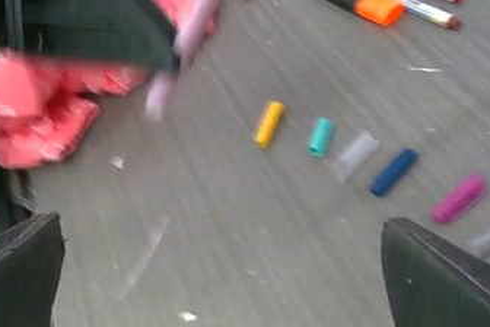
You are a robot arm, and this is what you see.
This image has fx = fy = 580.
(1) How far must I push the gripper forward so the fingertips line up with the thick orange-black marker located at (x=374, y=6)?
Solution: Around 345 mm to go.
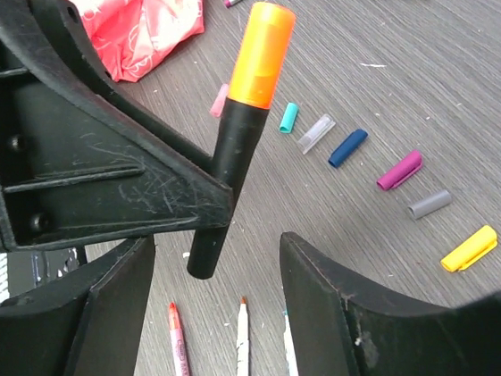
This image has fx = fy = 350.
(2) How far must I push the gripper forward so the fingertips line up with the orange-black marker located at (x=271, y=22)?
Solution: Around 32 mm to go.
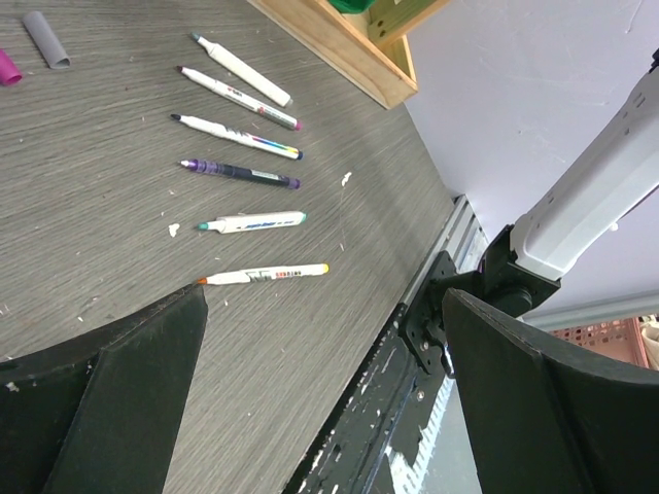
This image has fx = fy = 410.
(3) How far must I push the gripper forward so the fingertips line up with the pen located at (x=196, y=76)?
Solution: Around 230 mm to go.
